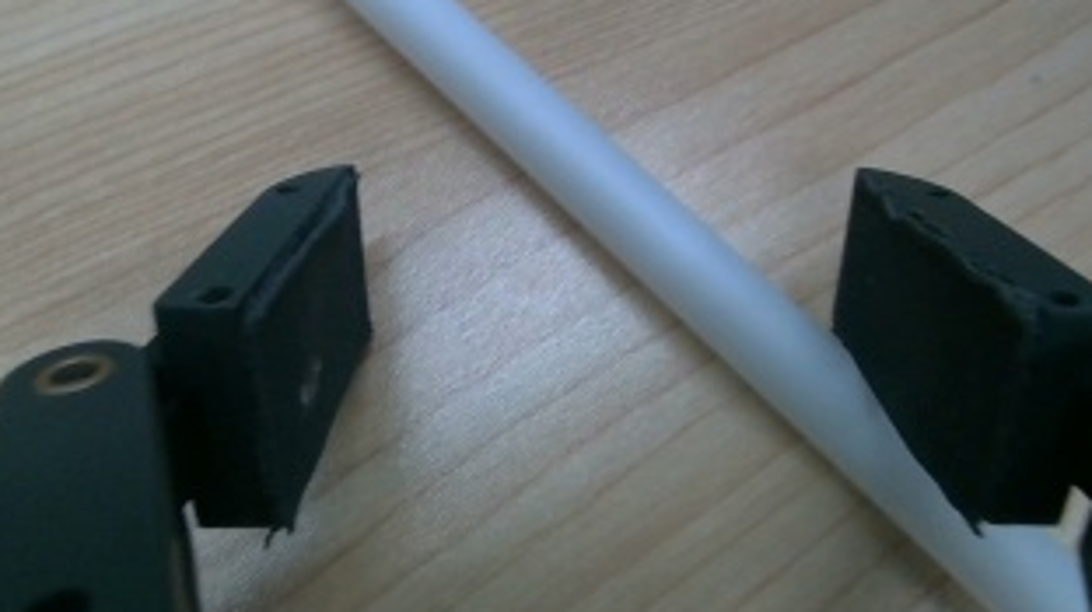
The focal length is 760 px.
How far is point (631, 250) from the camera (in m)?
0.108
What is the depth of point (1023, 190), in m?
0.120
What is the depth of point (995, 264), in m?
0.069
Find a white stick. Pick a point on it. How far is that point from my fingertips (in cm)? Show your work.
Where the fingertips would meet: at (623, 244), depth ≈ 11.2 cm
White stick: at (1013, 564), depth ≈ 8.0 cm
Forward = object depth - fingertip depth = 8.0 - 11.2 = -3.2 cm
Right of the fingertips ≈ 3.9 cm
Down from the fingertips ≈ 3.4 cm
Distance = √(forward² + right² + down²) = √((-3.2)² + 3.9² + 3.4²) = 6.1 cm
